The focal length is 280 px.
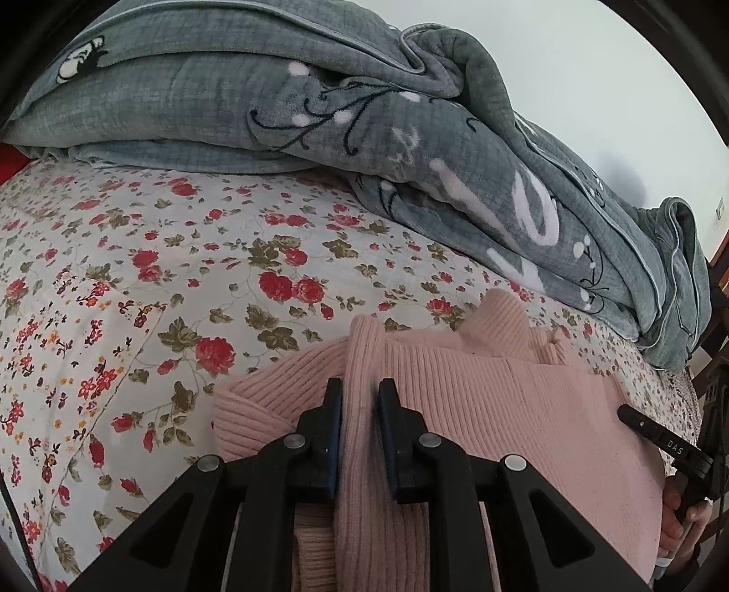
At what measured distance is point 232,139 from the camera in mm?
200

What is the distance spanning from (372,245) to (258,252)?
0.094 meters

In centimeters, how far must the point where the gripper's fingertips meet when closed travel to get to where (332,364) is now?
1.7

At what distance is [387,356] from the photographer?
14.2cm

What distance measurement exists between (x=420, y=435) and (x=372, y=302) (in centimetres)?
11.5

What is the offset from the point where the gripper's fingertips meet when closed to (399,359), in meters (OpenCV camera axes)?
(0.021, -0.013, 0.013)

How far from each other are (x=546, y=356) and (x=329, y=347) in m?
0.182

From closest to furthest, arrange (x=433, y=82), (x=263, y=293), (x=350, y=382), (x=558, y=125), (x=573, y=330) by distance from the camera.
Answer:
(x=350, y=382), (x=263, y=293), (x=433, y=82), (x=573, y=330), (x=558, y=125)

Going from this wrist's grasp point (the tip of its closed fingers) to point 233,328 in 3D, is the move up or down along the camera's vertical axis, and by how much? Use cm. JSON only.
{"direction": "up", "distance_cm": 2.9}

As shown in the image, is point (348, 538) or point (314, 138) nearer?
point (348, 538)

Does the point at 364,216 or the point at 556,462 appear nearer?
the point at 556,462

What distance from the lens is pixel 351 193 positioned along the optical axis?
0.276 meters

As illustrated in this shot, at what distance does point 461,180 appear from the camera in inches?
8.55

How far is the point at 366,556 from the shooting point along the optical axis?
68 millimetres

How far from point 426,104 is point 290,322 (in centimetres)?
21.6

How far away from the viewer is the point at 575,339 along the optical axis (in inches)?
10.35

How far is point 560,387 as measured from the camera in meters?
0.169

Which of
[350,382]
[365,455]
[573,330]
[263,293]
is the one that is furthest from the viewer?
[573,330]

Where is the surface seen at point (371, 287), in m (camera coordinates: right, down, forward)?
(0.008, -0.020, 0.195)

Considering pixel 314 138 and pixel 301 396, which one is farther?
pixel 314 138

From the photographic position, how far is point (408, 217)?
0.257 m

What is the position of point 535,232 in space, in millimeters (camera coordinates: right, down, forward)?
(187, -90, 246)

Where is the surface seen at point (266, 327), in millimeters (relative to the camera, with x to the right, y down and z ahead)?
(-49, 5, 143)

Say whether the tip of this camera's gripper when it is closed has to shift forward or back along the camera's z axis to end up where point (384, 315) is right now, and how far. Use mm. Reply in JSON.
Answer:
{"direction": "forward", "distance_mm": 51}

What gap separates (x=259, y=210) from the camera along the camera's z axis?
0.209 meters

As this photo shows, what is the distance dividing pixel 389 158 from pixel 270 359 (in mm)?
190

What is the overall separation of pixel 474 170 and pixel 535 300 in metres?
0.163
